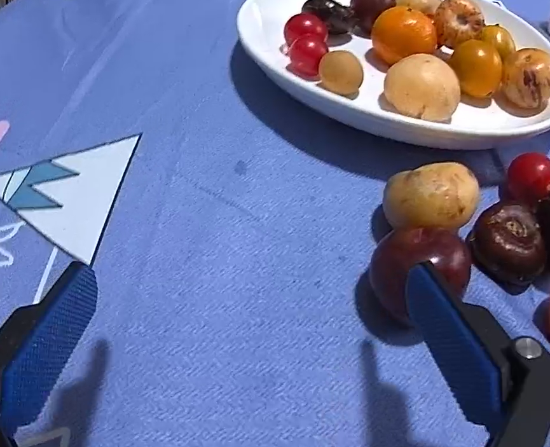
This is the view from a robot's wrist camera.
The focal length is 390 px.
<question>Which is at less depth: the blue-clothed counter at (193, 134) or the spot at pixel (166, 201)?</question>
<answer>The spot at pixel (166, 201) is nearer the lens.</answer>
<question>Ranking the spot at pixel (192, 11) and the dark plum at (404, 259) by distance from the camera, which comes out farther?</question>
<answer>The spot at pixel (192, 11) is deeper.</answer>
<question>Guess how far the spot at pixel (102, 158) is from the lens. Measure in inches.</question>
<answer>About 8.3 inches from the camera.</answer>
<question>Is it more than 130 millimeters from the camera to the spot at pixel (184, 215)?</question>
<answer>Yes</answer>
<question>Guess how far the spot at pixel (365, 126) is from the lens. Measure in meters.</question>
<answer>It's roughly 0.190 meters from the lens.</answer>
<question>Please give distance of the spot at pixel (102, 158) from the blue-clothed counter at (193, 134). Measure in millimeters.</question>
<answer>Somewhere around 56 millimeters.</answer>
